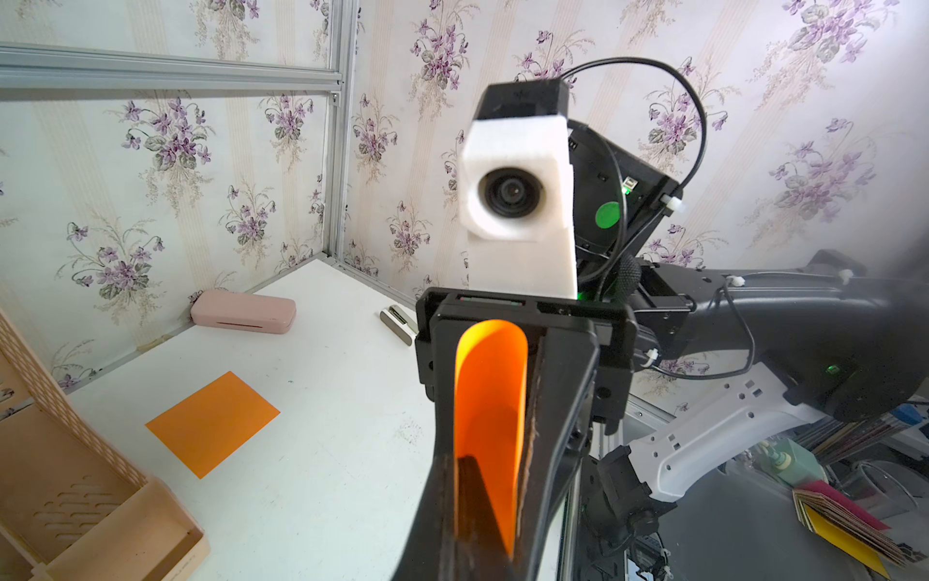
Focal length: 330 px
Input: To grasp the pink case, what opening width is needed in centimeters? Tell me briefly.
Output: Probably around 7 centimetres.
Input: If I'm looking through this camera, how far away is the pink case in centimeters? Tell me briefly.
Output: Close to 61 centimetres.
